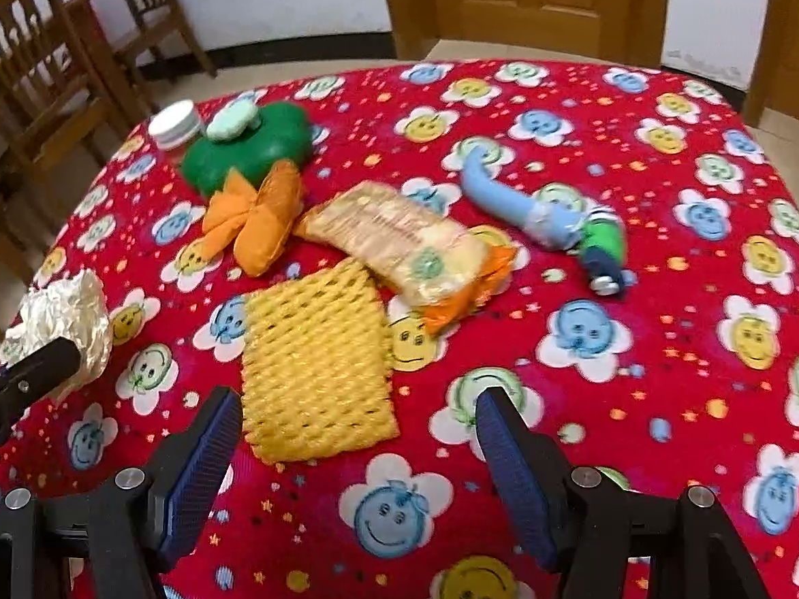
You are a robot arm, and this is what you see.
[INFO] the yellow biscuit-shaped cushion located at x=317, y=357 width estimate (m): 0.06
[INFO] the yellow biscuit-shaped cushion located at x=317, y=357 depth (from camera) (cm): 16
